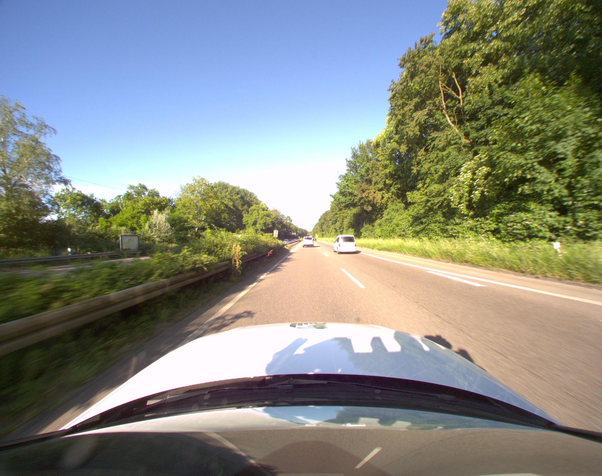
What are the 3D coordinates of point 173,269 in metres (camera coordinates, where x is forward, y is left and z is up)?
(4.79, 2.81, -0.69)

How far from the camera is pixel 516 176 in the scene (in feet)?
40.3

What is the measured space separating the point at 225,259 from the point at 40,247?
841 inches

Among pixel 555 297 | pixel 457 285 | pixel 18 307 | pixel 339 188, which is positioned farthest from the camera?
pixel 339 188

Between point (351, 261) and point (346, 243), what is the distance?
5.84 m

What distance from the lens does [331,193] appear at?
38.2m

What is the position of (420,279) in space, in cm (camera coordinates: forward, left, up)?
(787, -404, -147)

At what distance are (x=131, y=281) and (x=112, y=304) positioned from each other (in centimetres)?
77

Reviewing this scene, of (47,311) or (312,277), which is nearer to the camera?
(47,311)

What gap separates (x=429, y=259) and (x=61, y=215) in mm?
30418

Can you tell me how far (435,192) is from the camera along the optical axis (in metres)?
17.8

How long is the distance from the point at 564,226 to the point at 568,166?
2648mm

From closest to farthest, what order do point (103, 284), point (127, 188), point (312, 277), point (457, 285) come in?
point (103, 284), point (457, 285), point (312, 277), point (127, 188)

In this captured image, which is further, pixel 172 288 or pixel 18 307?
pixel 172 288

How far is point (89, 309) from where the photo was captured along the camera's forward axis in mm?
3042

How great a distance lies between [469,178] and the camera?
545 inches

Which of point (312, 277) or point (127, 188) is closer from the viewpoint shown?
point (312, 277)

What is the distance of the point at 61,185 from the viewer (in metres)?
20.2

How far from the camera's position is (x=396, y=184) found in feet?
104

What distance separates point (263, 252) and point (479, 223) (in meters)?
14.1

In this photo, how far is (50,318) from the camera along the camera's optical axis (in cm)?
255

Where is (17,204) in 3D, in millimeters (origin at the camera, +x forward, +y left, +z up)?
(17195, 21934, 2415)

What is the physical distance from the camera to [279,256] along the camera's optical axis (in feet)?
60.0
